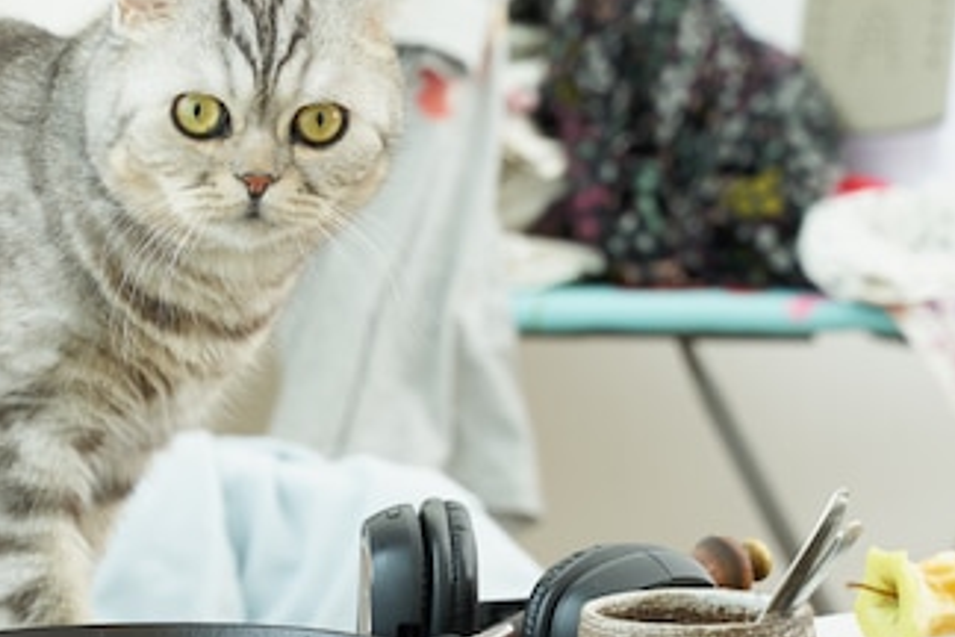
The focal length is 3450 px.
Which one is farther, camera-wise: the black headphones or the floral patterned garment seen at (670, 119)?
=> The floral patterned garment.
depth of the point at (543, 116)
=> Approximately 305cm.
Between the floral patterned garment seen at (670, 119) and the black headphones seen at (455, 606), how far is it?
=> Approximately 176cm.
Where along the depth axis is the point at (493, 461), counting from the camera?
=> Approximately 284cm.
